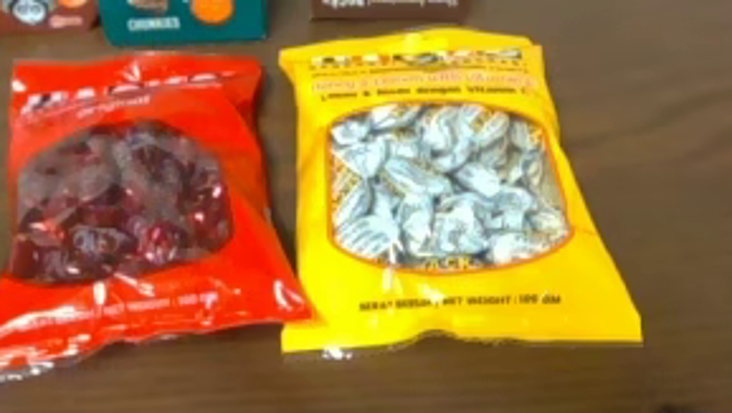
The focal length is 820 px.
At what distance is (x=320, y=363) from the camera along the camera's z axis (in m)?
0.27

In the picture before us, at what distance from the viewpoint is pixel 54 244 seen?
0.867ft

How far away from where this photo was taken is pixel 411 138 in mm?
304

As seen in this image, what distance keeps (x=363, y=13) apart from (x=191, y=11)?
84mm

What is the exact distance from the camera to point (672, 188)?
0.33 m

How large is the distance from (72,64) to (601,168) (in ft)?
0.79

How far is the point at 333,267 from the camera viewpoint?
0.28 m

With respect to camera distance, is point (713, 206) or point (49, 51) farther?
point (49, 51)

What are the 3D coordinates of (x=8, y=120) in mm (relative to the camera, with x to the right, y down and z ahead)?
(-161, -39, 351)

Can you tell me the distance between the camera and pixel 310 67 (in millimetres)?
347

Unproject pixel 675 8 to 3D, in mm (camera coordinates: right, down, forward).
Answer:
(146, -96, 420)

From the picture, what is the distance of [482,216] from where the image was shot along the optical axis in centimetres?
28.6

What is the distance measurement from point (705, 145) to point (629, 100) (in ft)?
0.12

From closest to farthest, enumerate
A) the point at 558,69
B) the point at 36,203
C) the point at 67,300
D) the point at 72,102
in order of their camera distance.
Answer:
the point at 67,300, the point at 36,203, the point at 72,102, the point at 558,69

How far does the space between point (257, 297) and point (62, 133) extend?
0.348ft

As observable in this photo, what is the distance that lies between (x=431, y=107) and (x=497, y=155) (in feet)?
0.11

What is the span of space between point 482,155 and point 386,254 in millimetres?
53

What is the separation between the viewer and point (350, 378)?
0.27m

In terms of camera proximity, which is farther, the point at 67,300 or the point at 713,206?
the point at 713,206

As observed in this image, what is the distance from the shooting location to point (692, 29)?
40.8cm

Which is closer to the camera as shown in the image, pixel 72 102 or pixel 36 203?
pixel 36 203

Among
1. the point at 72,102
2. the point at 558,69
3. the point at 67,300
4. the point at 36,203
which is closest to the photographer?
the point at 67,300

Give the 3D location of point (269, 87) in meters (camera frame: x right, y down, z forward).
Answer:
(-0.044, -0.054, 0.368)
